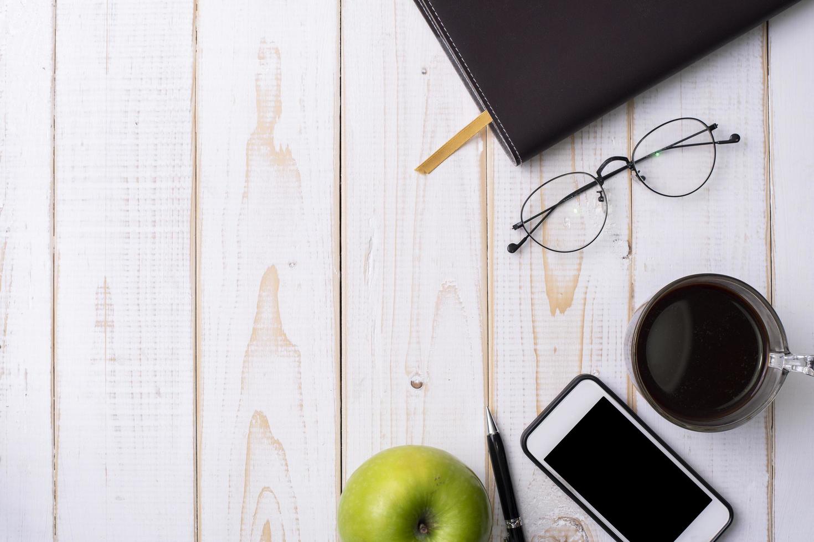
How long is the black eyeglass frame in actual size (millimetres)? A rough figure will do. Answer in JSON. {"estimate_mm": 148}
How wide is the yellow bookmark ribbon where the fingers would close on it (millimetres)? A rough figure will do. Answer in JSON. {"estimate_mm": 8}
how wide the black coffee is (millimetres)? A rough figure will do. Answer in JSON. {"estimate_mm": 72}
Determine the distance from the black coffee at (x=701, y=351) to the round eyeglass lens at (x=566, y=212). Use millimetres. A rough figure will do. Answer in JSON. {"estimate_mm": 108}
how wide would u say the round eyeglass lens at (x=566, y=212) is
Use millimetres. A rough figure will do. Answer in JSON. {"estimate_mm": 51}
